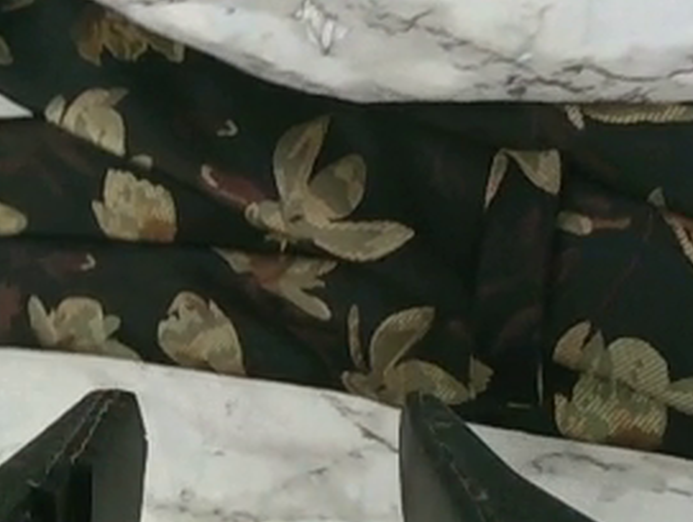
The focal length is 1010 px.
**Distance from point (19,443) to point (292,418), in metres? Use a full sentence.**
The vector from point (292,418) to point (19,443) has a length of 0.079 metres.

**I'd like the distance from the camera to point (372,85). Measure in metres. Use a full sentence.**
In camera coordinates, point (372,85) has a depth of 0.208 metres.

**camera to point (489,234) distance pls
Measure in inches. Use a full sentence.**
Point (489,234) is at a depth of 7.9 inches.

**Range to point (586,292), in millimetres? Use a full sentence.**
The z-distance from the camera to point (586,292) is 196 millimetres.

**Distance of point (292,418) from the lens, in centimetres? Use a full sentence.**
Point (292,418) is at a depth of 22.9 centimetres.

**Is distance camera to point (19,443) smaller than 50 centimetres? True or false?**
true

